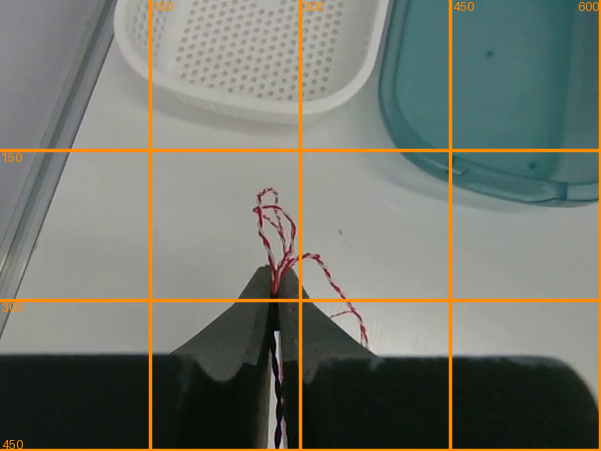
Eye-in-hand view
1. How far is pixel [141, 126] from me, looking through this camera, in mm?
457
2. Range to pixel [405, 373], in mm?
32
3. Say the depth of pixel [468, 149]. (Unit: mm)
476
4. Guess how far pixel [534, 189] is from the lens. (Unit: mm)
384
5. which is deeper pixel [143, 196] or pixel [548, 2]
pixel [548, 2]
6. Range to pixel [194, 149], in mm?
455
